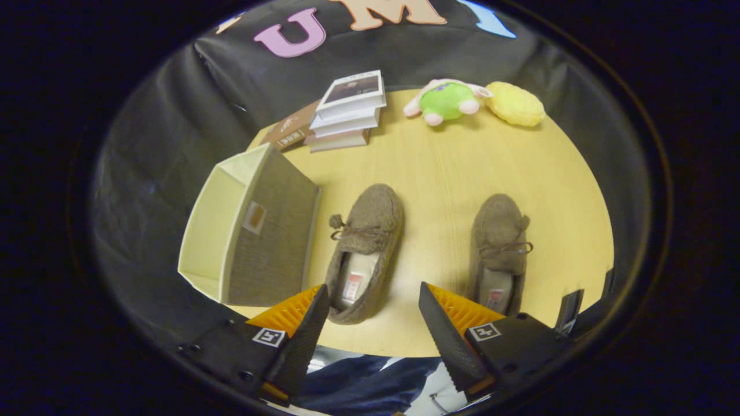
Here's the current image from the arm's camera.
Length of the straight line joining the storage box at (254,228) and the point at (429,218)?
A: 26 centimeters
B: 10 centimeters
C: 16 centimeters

A

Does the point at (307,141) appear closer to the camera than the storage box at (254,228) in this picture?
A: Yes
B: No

B

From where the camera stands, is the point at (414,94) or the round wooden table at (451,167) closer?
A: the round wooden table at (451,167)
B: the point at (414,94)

A

